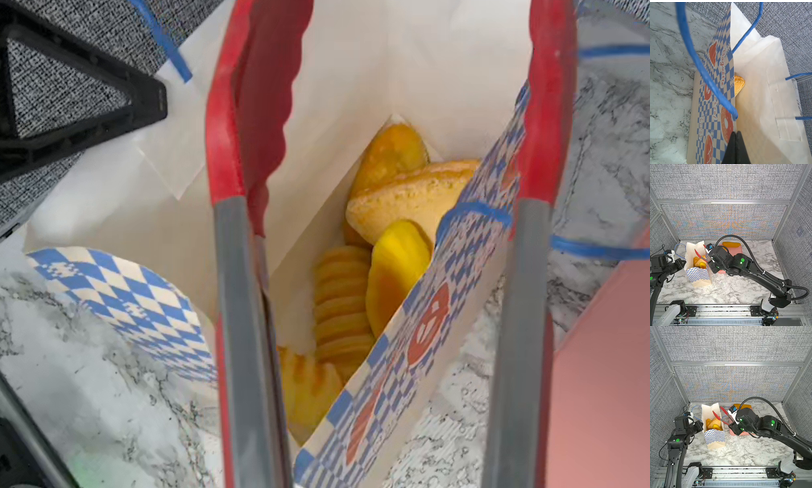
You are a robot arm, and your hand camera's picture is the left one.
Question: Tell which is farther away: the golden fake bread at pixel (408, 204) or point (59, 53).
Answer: The golden fake bread at pixel (408, 204) is the more distant one.

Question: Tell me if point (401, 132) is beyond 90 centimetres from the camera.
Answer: No

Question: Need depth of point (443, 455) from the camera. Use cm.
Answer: Close to 42.6 centimetres.

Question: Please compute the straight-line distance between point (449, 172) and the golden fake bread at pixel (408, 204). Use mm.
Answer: Around 40 millimetres.

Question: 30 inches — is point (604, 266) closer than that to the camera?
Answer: Yes

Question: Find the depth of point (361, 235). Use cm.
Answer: It's about 46.7 centimetres away.

